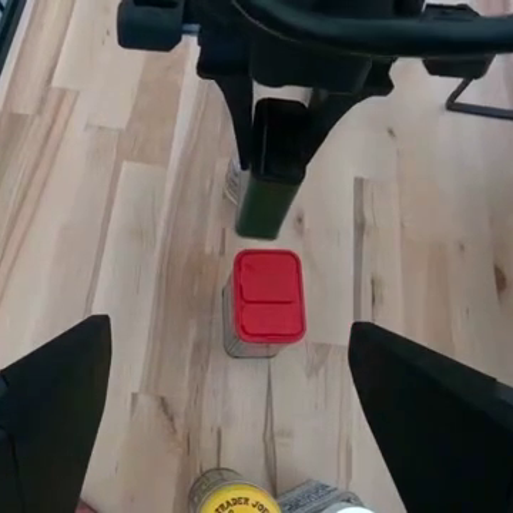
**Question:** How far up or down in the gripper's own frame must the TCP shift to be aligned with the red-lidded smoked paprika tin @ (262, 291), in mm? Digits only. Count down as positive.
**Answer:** +76

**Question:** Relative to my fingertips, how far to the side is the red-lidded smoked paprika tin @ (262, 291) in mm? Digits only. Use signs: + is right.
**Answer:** +39

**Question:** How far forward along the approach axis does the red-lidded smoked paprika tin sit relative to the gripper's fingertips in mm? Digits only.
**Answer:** 192

